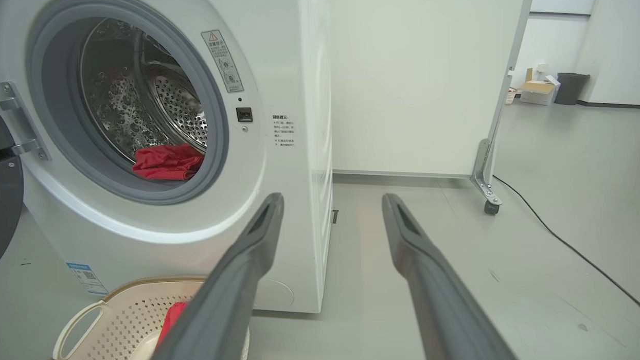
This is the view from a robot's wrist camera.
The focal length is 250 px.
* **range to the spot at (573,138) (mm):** 1506
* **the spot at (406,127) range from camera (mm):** 903
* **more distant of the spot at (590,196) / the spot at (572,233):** spot at (590,196)
